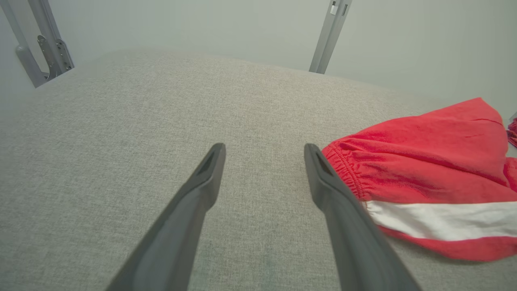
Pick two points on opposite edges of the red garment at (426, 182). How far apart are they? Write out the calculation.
Real span ≈ 13.4 cm
Edges: (410, 116), (444, 255)
Span in the image = √((444 − 410)² + (255 − 116)²) = 143 px
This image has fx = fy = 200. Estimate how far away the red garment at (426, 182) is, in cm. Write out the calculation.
Depth = focal length × real span ÷ span in the image = 200 × 13.4 ÷ 143 = 18.7 cm
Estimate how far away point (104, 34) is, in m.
0.712
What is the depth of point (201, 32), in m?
0.705
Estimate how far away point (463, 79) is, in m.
0.776
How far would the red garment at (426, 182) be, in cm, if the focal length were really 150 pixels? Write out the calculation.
Depth = focal length × real span ÷ span in the image = 150 × 13.4 ÷ 143 = 14.1 cm
